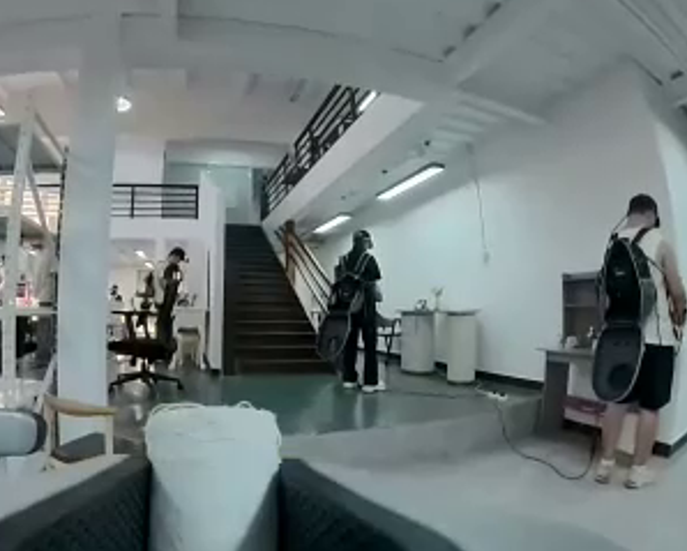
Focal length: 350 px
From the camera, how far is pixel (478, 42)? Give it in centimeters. Looks like 228.4 cm.
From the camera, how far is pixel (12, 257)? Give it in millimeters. Maybe 931 mm.
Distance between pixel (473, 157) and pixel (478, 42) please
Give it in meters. About 1.813 m, straight-line.
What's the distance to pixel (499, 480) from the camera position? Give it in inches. Somewhere near 81.0 in.
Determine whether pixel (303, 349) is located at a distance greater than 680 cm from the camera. no
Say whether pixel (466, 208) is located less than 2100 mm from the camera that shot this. no
